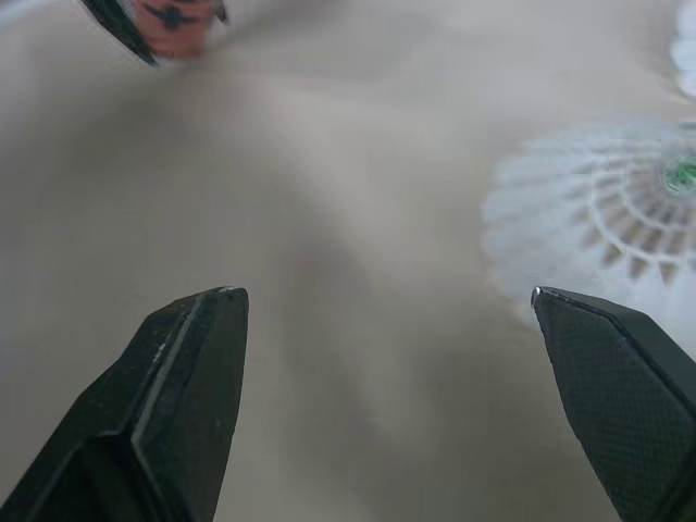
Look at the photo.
<question>Estimate the extra distance from the camera to the point at (666,274) compared with the point at (189,408). Answer in centimeters. No need to be exact. Number only.</question>
<answer>5</answer>
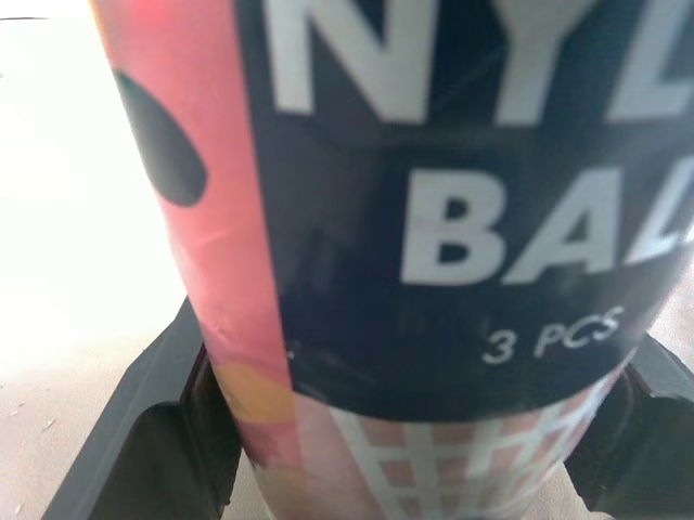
<question>Estimate the extra distance from the camera to the point at (45,403) compared with the point at (214,477). Answer in centimeters. No need to be exact. Number only.</question>
<answer>3</answer>
